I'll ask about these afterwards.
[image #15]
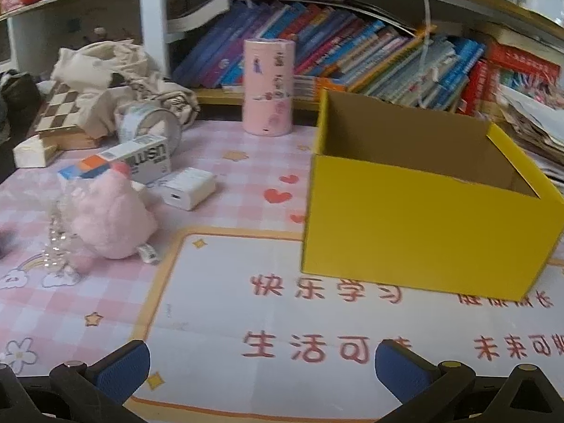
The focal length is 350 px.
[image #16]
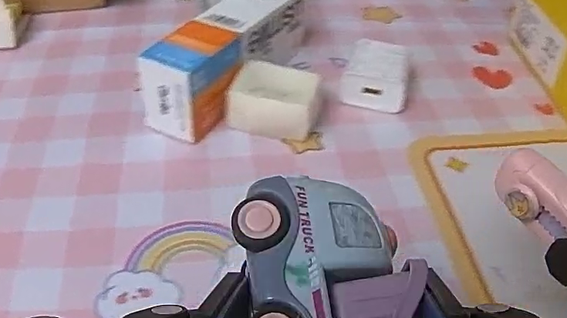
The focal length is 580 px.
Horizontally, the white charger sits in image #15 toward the left.
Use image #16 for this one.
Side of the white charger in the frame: right.
